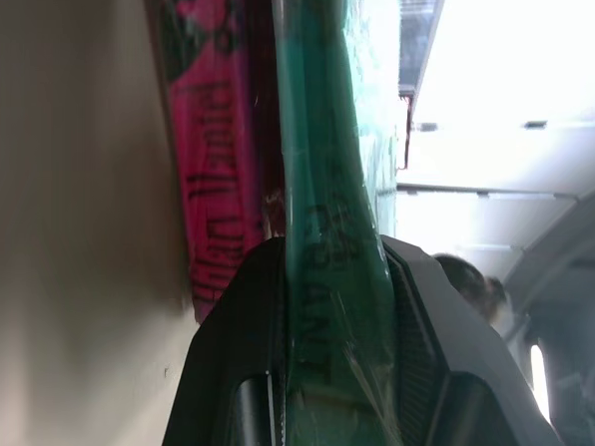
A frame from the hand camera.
At which pixel can you see a magenta book, and how far away, in m?

(207, 169), 0.093 m

